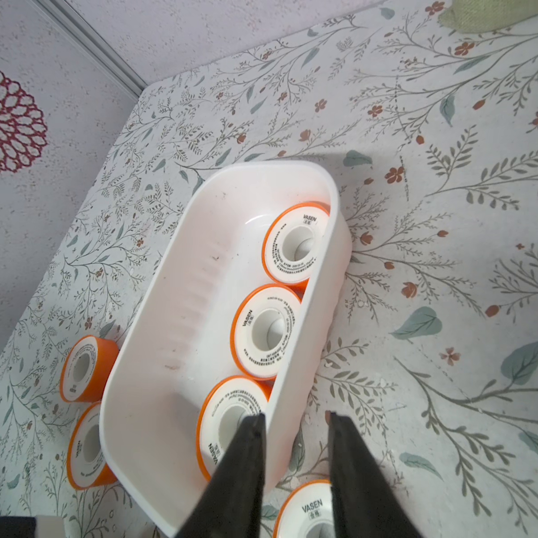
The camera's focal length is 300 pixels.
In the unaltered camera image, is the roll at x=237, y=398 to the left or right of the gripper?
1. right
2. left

2

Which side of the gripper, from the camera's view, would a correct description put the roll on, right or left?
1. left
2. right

1

